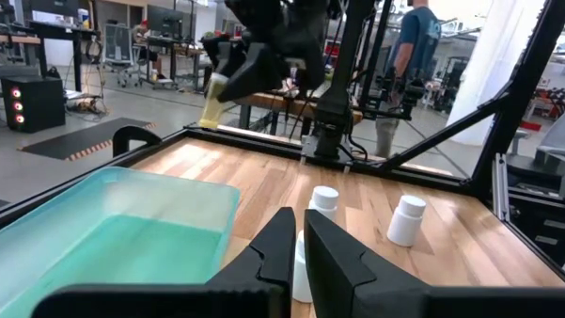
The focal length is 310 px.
If the photo is trimmed a little at a time from the top, which of the white bottle at x=406, y=221 or the small yellowish bottle at x=213, y=107 gets cut off first?
Options: the white bottle | the small yellowish bottle
Answer: the small yellowish bottle
If paper is unrolled rightward across the image from beyond both, which of the white bottle at x=406, y=221 or the small yellowish bottle at x=213, y=107 vanishes under it second?
Options: the white bottle | the small yellowish bottle
Answer: the white bottle
Sweeping the white bottle at x=406, y=221 closer to the small yellowish bottle at x=213, y=107: fingers go on which side of the white bottle at x=406, y=221, left or right, in the camera view?
Options: left | right
Answer: right
